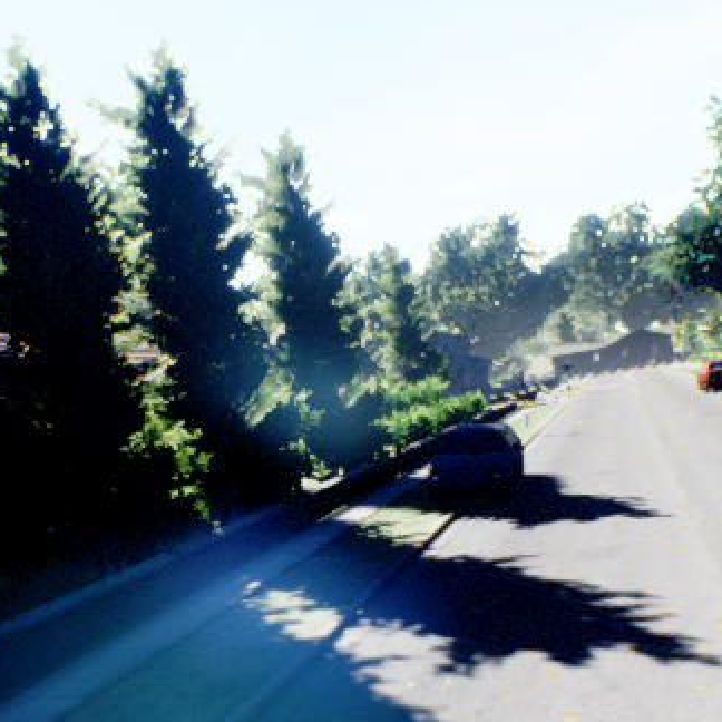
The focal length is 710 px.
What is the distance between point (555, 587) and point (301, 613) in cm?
337

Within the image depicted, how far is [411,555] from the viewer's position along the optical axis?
38.8 ft

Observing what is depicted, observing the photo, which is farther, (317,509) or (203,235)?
(317,509)

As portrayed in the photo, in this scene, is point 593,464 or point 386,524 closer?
point 386,524

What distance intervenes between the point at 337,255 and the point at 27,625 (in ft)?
55.2

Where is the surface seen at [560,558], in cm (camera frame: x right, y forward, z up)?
(297, 1065, -301)

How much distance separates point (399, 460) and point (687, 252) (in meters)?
52.4

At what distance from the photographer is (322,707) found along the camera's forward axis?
20.9 feet

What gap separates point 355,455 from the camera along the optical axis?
71.0ft

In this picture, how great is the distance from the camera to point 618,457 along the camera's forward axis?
20.6m

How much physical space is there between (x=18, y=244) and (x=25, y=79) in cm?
272

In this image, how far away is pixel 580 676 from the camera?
20.9 feet

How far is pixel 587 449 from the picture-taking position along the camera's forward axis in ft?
78.2

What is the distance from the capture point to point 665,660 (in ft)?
21.3

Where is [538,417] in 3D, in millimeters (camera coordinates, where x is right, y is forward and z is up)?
(9747, 40944, -3490)

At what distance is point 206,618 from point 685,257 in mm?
71907

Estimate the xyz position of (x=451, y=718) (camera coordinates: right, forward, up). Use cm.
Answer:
(79, 582, -310)

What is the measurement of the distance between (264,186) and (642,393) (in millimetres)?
35984

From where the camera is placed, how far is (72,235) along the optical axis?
12.2 metres

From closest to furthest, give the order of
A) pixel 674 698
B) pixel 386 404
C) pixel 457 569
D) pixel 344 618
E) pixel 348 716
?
pixel 674 698, pixel 348 716, pixel 344 618, pixel 457 569, pixel 386 404

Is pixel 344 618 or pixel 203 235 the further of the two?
pixel 203 235

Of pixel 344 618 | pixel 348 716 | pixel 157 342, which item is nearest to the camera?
pixel 348 716

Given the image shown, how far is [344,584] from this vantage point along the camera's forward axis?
1040 centimetres
